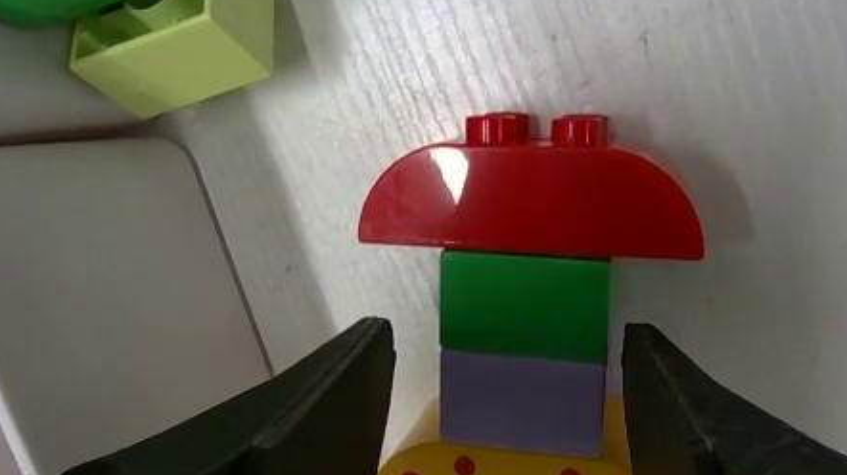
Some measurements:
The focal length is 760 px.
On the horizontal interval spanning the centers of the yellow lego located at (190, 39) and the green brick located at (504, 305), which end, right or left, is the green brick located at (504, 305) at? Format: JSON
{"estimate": "right"}
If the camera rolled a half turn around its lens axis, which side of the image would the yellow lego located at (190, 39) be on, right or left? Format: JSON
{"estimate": "right"}
